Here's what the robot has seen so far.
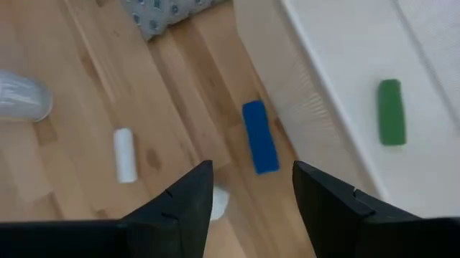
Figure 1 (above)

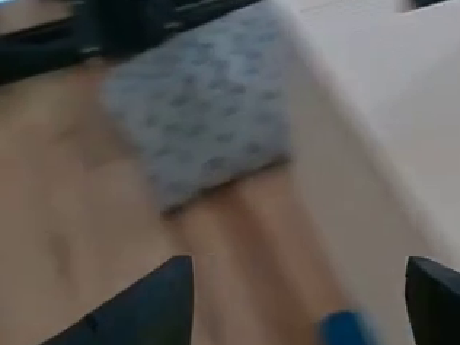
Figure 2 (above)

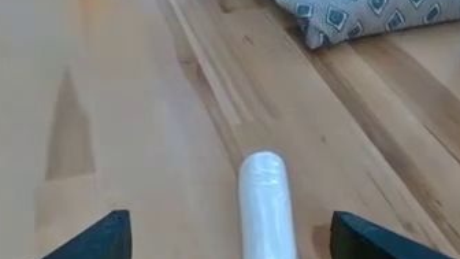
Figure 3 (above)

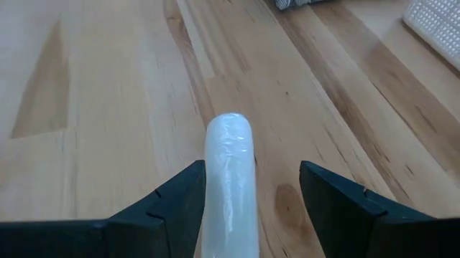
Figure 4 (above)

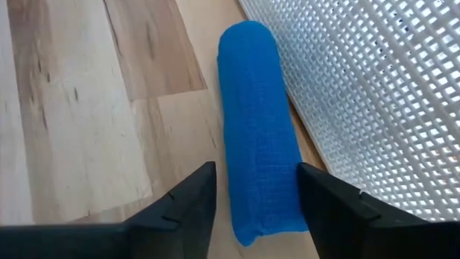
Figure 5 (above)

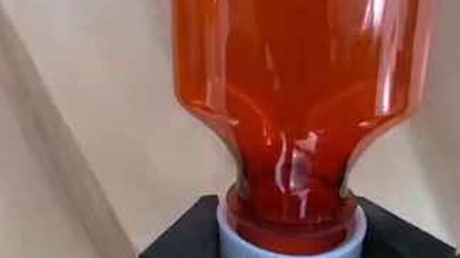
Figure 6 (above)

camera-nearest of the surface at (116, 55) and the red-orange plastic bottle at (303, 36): The red-orange plastic bottle at (303, 36)
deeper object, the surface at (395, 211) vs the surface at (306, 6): The surface at (395, 211)
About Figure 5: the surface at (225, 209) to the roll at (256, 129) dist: 42mm
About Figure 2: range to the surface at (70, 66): 601mm
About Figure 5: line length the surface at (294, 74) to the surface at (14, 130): 141mm
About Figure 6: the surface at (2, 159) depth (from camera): 137mm
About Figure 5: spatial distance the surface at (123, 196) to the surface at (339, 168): 112mm
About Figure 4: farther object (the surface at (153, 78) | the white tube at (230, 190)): The surface at (153, 78)
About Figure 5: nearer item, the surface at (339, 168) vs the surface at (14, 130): The surface at (14, 130)
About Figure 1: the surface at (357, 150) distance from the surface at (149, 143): 298mm
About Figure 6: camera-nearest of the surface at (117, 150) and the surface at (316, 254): The surface at (316, 254)
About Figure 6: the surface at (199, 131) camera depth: 129mm
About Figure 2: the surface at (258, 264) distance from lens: 411mm
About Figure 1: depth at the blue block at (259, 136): 344mm
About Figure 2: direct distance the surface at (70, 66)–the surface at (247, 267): 356mm
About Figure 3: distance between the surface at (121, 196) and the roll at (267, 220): 91mm
